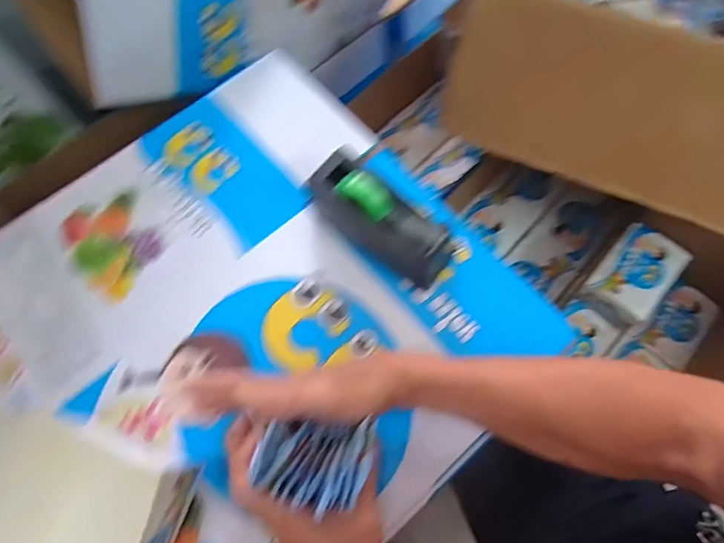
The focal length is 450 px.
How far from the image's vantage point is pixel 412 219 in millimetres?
423

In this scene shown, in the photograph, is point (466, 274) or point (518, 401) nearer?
point (518, 401)

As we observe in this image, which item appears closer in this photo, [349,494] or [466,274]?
[349,494]

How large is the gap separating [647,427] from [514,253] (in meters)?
0.47

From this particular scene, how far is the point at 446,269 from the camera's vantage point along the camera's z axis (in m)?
0.47

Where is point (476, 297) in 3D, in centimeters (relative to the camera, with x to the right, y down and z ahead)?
(11.6, 2.6, 45.0)

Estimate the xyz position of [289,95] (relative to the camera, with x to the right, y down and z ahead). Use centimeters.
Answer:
(-8.7, -21.8, 57.1)

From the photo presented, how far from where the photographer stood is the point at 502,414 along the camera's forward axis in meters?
0.33

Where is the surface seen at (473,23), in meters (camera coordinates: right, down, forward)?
(0.116, -0.254, 0.457)

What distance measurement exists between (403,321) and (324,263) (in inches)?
4.16

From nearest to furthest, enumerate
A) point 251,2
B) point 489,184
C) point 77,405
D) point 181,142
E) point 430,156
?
point 77,405, point 181,142, point 251,2, point 489,184, point 430,156

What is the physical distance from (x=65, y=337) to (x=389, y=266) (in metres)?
0.33

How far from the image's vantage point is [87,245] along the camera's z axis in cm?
51.5

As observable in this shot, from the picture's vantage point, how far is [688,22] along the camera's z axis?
652mm

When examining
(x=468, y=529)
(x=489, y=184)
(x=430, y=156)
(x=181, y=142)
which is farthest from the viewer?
(x=430, y=156)

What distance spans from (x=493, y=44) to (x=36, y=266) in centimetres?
52.8

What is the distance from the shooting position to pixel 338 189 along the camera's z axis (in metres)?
0.42

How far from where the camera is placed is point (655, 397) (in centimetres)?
28.3

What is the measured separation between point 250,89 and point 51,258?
293mm

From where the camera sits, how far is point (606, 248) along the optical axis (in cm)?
70.1

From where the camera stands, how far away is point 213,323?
0.48 meters

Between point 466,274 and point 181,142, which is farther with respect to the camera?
point 181,142

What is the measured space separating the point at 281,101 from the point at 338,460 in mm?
432
